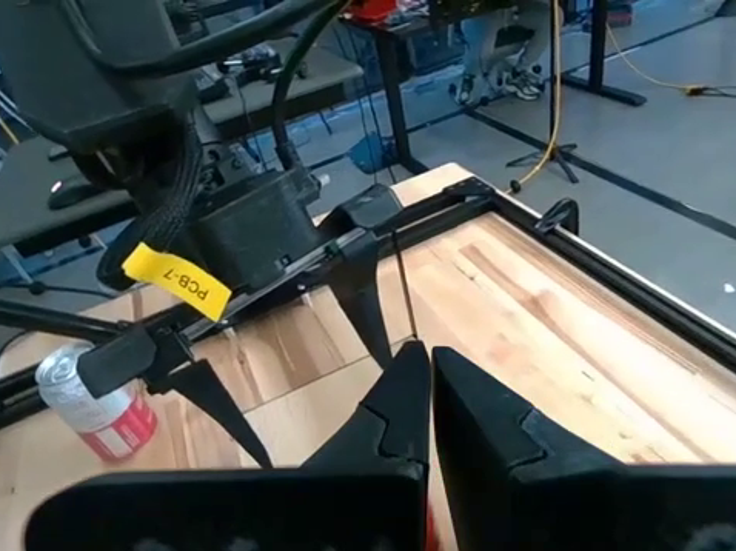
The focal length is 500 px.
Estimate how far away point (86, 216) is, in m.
0.932
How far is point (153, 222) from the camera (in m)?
0.236
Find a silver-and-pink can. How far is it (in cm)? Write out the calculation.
Location: (114, 422)
Edges: (52, 354), (142, 443)
Size in the image = sqrt((142 - 52)^2 + (443 - 354)^2) = 127 px
Physical size: about 12.5 cm
Depth = focal length * physical size / size in the image = 500 * 12.5 / 127 = 49.2 cm
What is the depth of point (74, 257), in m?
2.681
